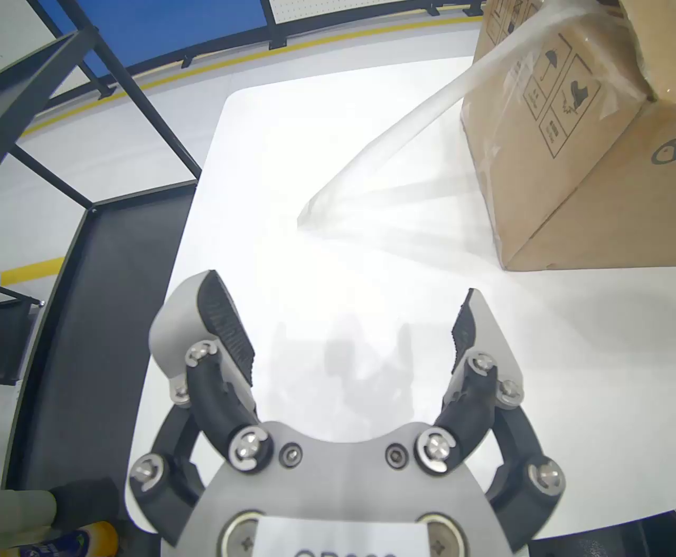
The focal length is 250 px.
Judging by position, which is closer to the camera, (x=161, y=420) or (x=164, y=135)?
(x=161, y=420)

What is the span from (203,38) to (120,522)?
2685 millimetres

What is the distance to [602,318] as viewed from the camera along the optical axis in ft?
0.678

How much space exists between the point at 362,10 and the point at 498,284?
2458 millimetres

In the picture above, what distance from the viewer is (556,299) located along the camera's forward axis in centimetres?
21.9

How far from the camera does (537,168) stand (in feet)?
0.578

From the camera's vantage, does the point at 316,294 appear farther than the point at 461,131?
No

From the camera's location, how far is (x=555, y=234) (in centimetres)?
18.3

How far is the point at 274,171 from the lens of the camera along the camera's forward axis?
33.3cm

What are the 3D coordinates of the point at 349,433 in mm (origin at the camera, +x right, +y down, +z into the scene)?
(4, 123, 198)

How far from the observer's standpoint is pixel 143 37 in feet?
5.442

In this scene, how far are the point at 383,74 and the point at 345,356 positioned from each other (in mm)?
439

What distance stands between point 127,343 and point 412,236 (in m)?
0.588

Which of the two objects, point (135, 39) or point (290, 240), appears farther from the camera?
point (135, 39)

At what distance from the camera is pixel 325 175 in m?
0.318

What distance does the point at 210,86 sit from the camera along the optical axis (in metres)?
1.672

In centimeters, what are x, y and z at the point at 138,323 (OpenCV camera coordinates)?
(-43.4, 9.3, 51.1)
